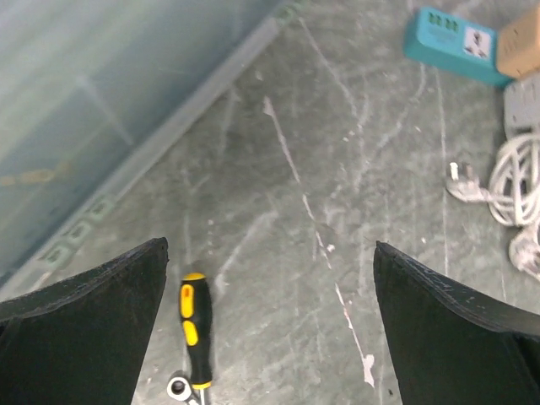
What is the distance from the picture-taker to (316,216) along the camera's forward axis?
1.273 ft

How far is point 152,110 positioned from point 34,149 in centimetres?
7.9

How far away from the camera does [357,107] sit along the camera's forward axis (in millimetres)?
413

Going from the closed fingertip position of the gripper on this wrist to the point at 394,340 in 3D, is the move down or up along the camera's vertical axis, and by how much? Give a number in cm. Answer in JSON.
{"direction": "down", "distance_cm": 2.7}

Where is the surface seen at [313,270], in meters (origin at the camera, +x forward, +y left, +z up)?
(0.380, -0.046, -0.071)

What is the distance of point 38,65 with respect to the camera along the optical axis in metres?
0.156

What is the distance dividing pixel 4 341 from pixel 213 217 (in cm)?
30.4

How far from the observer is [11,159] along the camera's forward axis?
168 mm

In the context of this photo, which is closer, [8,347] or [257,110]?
[8,347]

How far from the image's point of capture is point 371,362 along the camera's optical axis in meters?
0.377

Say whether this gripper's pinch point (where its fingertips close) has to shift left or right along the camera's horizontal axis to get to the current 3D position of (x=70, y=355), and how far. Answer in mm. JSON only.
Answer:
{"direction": "left", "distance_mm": 46}

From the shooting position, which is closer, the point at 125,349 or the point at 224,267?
the point at 125,349

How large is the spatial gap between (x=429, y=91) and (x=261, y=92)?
207 mm

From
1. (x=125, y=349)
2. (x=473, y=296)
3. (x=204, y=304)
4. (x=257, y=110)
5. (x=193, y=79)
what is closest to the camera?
(x=473, y=296)

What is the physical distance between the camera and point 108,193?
24.8cm

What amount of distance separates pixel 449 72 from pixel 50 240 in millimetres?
457

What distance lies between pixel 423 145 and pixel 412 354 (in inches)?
14.44

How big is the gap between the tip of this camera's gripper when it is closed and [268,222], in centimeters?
22.9

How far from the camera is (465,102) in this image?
0.440 metres

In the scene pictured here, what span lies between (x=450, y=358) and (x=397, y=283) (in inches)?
1.49

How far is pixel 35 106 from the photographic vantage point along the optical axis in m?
0.161

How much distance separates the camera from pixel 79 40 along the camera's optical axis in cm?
16.2

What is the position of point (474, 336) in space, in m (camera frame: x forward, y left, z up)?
(0.068, -0.039, -0.026)

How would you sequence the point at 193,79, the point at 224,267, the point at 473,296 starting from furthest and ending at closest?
the point at 224,267 → the point at 193,79 → the point at 473,296

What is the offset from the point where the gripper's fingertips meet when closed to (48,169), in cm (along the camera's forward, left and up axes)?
(4.7, 11.7, 3.6)

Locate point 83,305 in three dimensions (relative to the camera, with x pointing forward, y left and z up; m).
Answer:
(0.089, 0.045, -0.025)

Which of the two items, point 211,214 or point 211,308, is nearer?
point 211,308
